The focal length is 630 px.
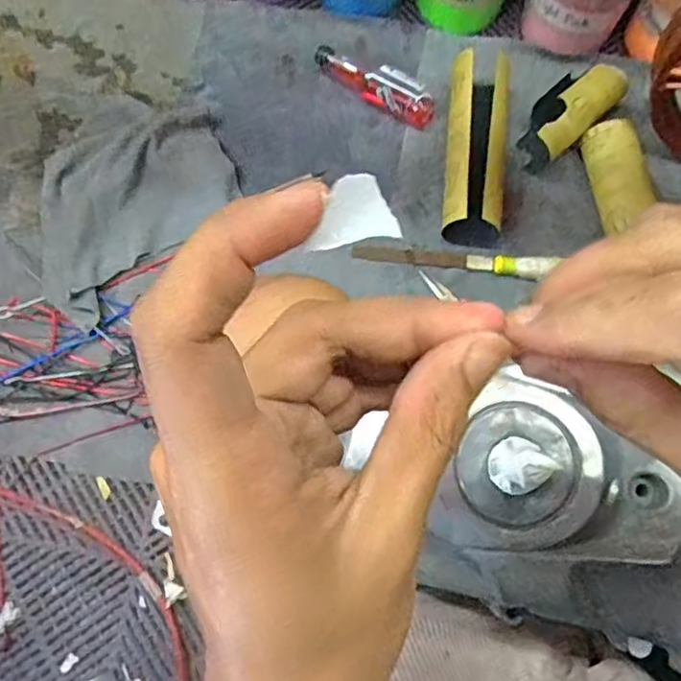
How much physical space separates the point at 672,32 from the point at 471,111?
270 mm

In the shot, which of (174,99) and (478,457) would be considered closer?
(478,457)

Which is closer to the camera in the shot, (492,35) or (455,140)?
(455,140)

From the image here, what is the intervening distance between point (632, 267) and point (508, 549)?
0.182 meters

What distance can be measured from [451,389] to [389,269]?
0.738 metres

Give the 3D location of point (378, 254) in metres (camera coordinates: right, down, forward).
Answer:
(0.054, -0.123, 0.900)

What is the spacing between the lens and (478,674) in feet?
1.126

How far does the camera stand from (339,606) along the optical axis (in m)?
0.147

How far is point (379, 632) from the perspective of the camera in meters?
0.153

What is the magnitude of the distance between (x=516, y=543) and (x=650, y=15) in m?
0.956

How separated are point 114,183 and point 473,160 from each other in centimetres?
49.9

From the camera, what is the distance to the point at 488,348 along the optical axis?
0.535ft

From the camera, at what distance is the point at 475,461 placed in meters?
0.295

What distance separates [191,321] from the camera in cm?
12.2

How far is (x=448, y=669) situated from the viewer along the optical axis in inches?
13.32

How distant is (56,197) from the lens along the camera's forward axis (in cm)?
88.3

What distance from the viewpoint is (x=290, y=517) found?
0.139m

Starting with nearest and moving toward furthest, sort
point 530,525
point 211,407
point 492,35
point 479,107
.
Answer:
1. point 211,407
2. point 530,525
3. point 479,107
4. point 492,35

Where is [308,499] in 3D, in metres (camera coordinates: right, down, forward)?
(-0.007, 0.037, 0.145)

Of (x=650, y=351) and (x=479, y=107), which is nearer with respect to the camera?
(x=650, y=351)

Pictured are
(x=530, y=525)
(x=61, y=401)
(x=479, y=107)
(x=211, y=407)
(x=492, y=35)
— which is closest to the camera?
(x=211, y=407)

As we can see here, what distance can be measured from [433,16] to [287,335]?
3.268 feet

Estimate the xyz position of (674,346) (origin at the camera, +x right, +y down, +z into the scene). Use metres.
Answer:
(0.071, 0.001, 0.134)
